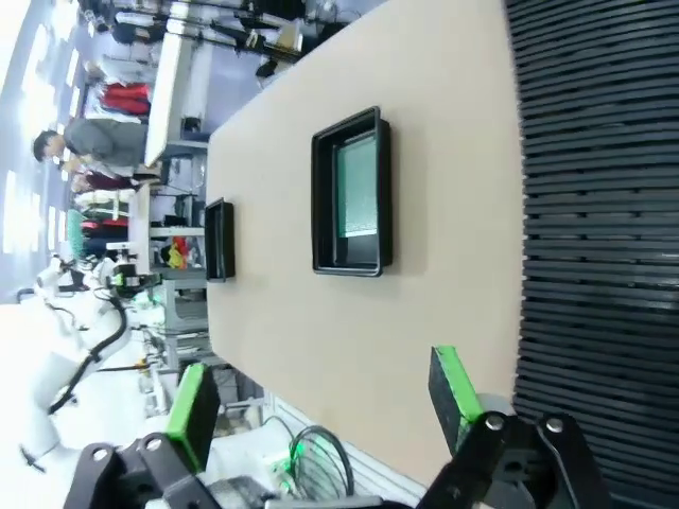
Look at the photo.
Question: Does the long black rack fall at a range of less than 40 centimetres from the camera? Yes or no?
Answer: yes

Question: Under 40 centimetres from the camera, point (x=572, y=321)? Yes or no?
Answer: yes

